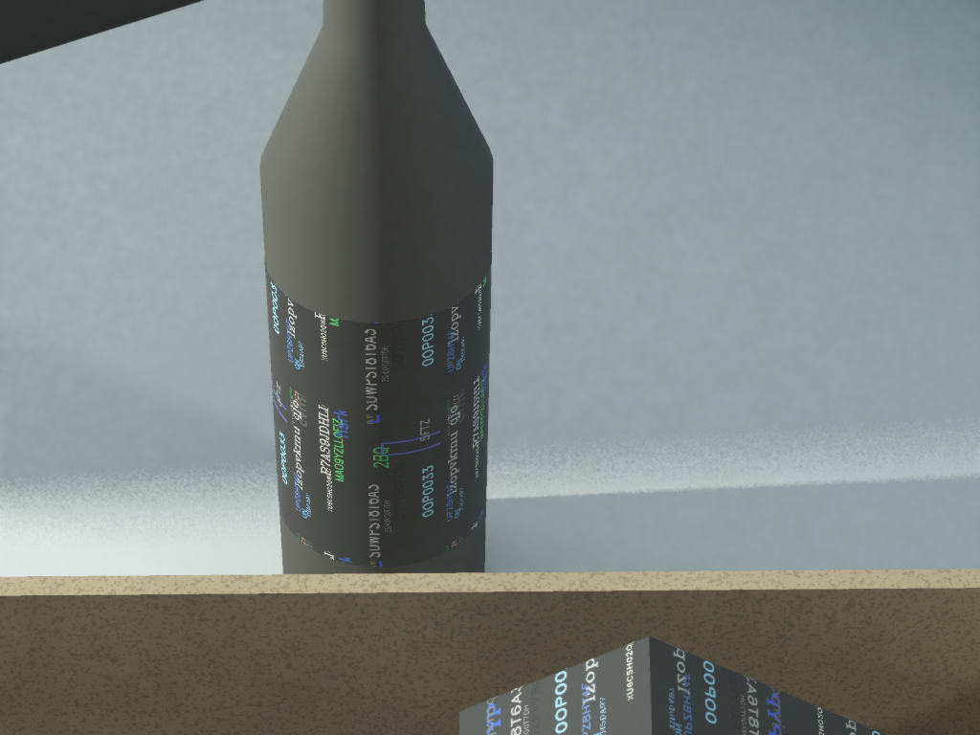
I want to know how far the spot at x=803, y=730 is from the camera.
0.52 metres
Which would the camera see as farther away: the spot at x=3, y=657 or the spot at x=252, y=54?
the spot at x=252, y=54
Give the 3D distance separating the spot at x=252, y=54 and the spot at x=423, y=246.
0.45 metres
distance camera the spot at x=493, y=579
0.61 metres
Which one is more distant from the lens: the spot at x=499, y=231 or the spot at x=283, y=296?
the spot at x=499, y=231
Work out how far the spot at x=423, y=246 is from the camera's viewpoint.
0.71 metres
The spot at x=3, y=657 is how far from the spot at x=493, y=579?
0.14 metres
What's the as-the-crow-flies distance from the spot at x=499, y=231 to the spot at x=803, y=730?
0.53 metres
